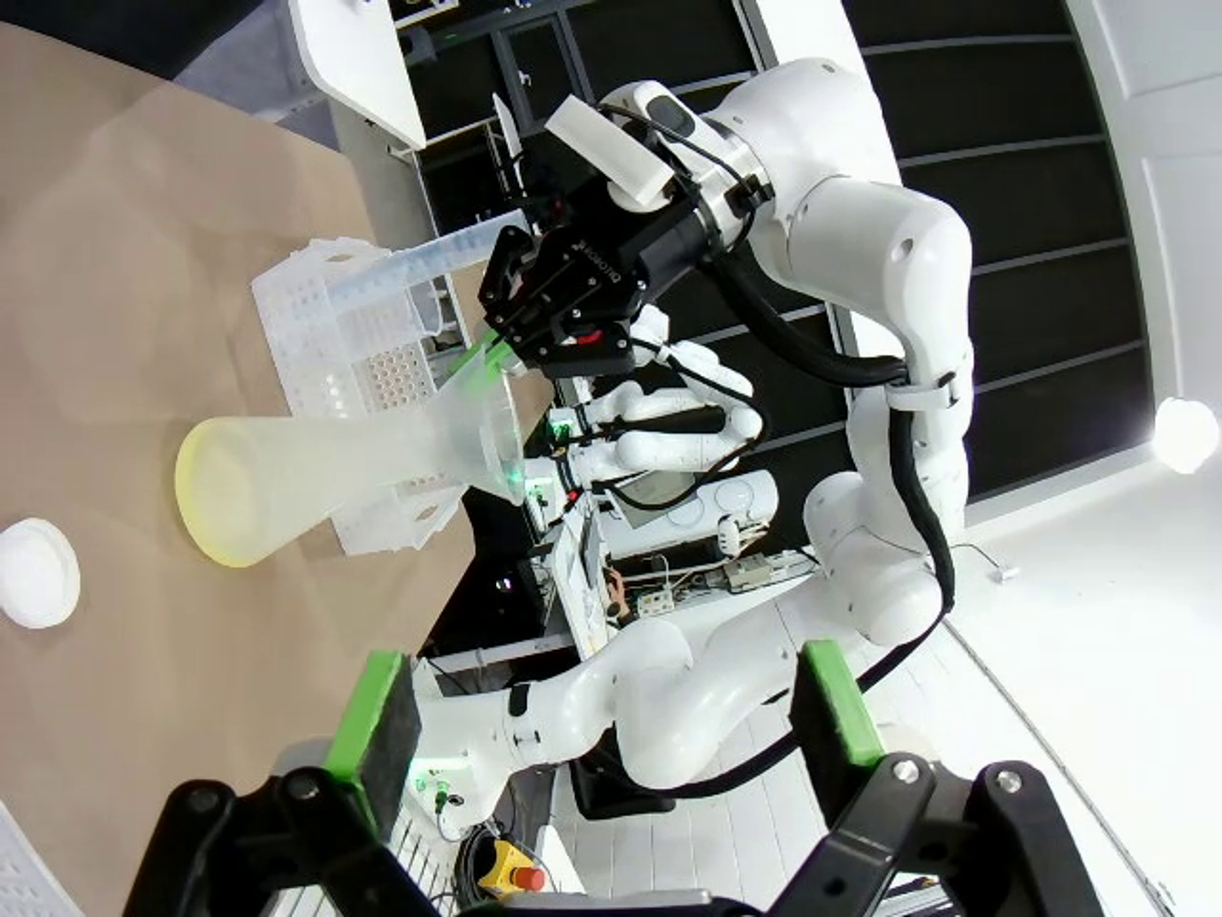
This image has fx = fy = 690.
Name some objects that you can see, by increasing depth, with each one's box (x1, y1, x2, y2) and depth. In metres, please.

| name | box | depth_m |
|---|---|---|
| white round lid | [0, 518, 80, 629] | 0.253 |
| white plastic basket | [252, 212, 527, 554] | 0.536 |
| red emergency stop button | [510, 867, 546, 892] | 0.875 |

